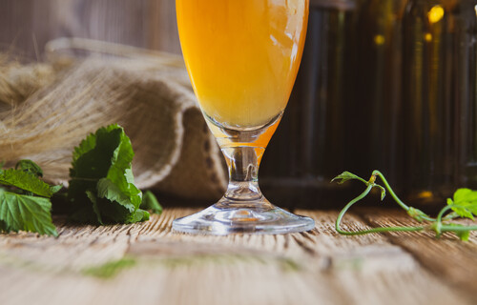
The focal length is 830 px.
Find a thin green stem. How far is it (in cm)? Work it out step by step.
Location: (370, 230)
Edges: (340, 213), (423, 229)
Size in the image = √((423 − 340)² + (229 − 213)²) = 85 px
Real size ≈ 3.8 cm
Distance = focal length × real size ÷ size in the image = 830 × 3.8 ÷ 85 = 37.1 cm
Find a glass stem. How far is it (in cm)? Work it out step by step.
Location: (243, 172)
Edges: (242, 146), (243, 200)
Size in the image = √((243 − 242)² + (200 − 146)²) = 54 px
Real size ≈ 2.8 cm
Distance = focal length × real size ÷ size in the image = 830 × 2.8 ÷ 54 = 43.0 cm
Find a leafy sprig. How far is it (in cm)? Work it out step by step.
Location: (107, 180)
Edges: (94, 133), (117, 222)
Size in the image = √((117 − 94)² + (222 − 133)²) = 92 px
Real size ≈ 4.7 cm
Distance = focal length × real size ÷ size in the image = 830 × 4.7 ÷ 92 = 42.4 cm
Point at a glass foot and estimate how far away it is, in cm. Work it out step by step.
Location: (242, 219)
Edges: (173, 221), (312, 219)
Size in the image = √((312 − 173)² + (221 − 219)²) = 139 px
Real size ≈ 6.7 cm
Distance = focal length × real size ÷ size in the image = 830 × 6.7 ÷ 139 = 40.0 cm
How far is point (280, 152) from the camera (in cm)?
53.4
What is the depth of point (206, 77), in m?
0.416
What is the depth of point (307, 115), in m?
0.535
